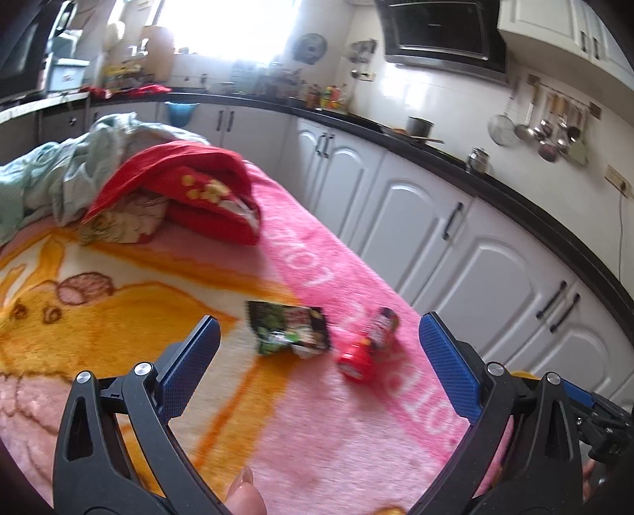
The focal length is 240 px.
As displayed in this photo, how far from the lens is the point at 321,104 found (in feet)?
5.413

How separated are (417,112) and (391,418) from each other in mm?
1587

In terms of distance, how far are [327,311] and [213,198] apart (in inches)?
7.22

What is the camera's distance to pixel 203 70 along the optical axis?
130.2 cm

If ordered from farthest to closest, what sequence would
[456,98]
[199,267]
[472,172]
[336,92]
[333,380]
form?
[336,92], [456,98], [472,172], [199,267], [333,380]

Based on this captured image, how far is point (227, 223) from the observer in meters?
0.279

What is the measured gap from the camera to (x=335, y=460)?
13.1 centimetres

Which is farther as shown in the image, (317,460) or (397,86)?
(397,86)

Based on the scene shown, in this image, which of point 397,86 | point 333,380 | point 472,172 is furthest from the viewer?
point 397,86

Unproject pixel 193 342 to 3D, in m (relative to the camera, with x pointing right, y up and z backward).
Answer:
(-0.049, -0.036, -0.083)

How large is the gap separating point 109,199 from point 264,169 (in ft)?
4.643

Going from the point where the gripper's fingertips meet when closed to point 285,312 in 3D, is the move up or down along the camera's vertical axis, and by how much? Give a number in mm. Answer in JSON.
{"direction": "down", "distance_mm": 21}

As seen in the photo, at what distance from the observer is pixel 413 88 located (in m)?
1.224

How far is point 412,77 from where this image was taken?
1.207m

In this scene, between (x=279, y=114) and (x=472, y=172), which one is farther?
(x=279, y=114)

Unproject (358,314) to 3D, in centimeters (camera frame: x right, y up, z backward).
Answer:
(4.8, -7.1, -27.3)

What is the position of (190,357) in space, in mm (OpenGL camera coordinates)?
(-48, -40, -78)

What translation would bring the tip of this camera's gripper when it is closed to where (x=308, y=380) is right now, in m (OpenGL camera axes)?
(-0.007, -0.074, -0.056)

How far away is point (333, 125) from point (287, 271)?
3.284 ft

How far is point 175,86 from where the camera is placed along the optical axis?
49.91 inches

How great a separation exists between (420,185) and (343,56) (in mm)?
1766

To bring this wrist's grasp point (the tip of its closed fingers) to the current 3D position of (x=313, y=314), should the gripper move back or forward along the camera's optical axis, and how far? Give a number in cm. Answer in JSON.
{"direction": "forward", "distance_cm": 9.6}

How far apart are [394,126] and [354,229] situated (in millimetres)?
893

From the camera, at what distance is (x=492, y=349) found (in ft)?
1.833

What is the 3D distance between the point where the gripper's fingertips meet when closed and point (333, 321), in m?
0.131

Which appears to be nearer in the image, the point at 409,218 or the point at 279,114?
the point at 409,218

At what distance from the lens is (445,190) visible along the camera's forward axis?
0.674 m
